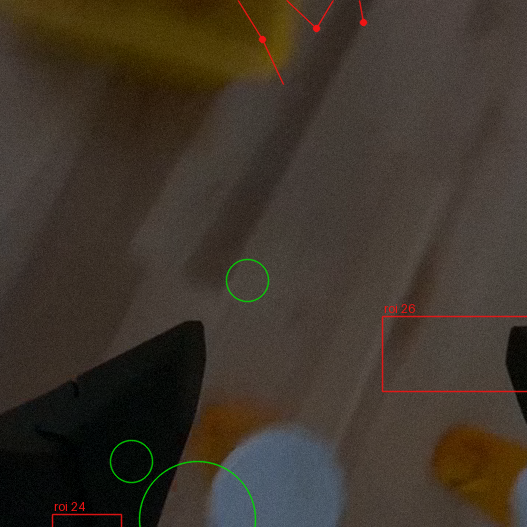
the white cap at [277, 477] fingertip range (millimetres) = 76
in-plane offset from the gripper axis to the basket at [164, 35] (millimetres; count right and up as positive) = (-62, +74)
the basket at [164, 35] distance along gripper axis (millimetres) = 74
